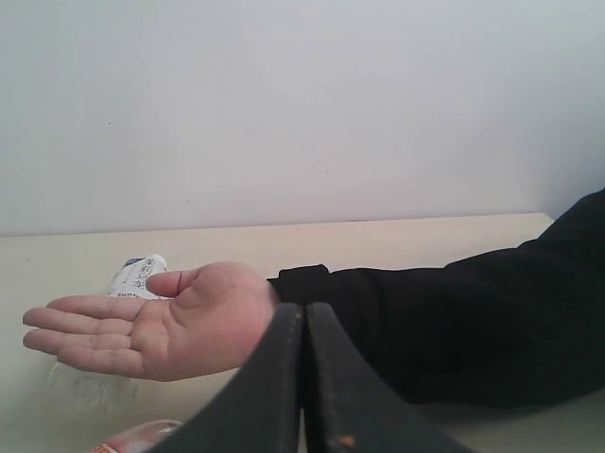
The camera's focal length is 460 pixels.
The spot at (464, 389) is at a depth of 11.7in.
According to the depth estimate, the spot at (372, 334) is 11.4in from the camera.
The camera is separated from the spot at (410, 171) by 26.1in.
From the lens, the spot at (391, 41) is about 22.3in away.
